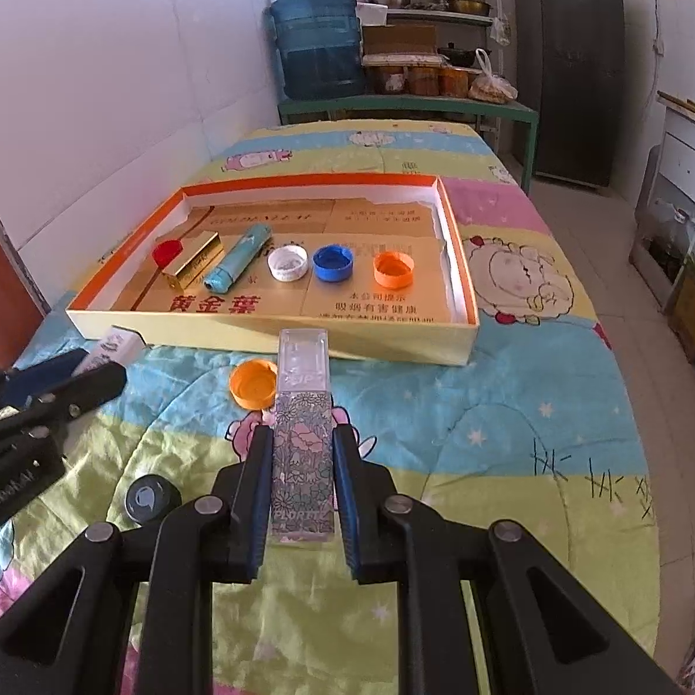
Q1. Which has the larger distance to the camera, the white bottle cap located at 288,264 or the round black lid?
A1. white bottle cap

Q2. How far off is the light blue patterned tube from whoever took this picture, in cm? Just the number.
A2. 28.6

Q3. Say which is nearer to the lens: the loose orange bottle cap located at 253,383 or the gold rectangular box.
A3. loose orange bottle cap

Q4. Give an estimate of the distance between the loose orange bottle cap located at 253,383 and the small red bottle cap located at 166,253. Report lengths in cm. Just the number.
A4. 17.9

Q5. The blue bottle cap located at 334,264 width, in cm? Just the number.
A5. 3.1

